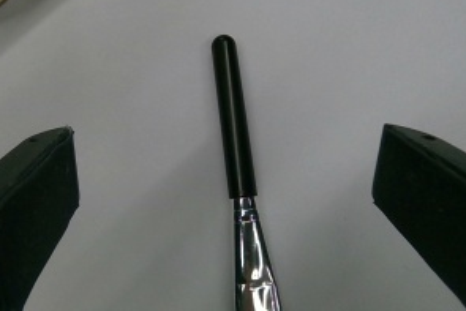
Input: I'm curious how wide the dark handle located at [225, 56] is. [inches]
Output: about 0.4 inches
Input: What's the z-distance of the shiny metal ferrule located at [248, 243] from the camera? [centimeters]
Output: about 13.9 centimeters
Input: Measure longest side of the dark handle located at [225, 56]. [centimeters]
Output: about 7.2 centimeters
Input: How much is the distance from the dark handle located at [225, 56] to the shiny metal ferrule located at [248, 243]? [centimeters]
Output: about 8.2 centimeters
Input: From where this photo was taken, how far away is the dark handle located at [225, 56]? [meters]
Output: about 0.156 meters
